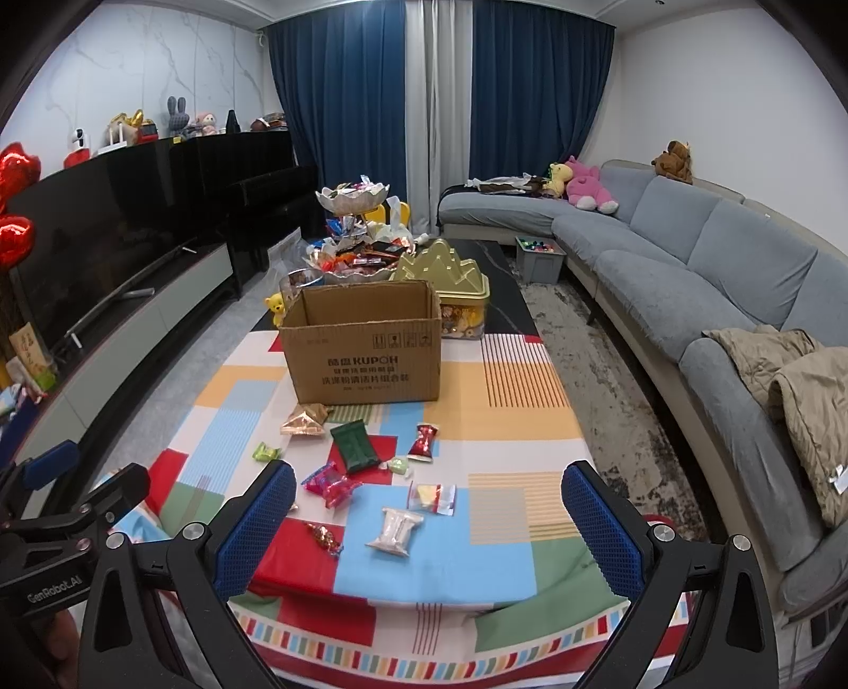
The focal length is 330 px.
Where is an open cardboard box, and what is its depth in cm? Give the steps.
Position in the image: (366, 345)
Opposite edges: (279, 348), (441, 339)
Size in pixels = √((441 − 279)² + (348 − 339)²) = 162 px
Physical size ≈ 23.6 cm
Distance = focal length × physical size ÷ size in pixels = 330 × 23.6 ÷ 162 = 48.1 cm
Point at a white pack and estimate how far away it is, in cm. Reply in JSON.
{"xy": [396, 531], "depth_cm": 32.9}
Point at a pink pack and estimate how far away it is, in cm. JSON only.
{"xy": [332, 484], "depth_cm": 37.1}
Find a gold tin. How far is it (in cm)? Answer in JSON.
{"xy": [451, 297], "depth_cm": 61.5}
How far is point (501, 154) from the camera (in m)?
2.353
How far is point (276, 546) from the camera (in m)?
0.325
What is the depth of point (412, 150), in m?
2.311
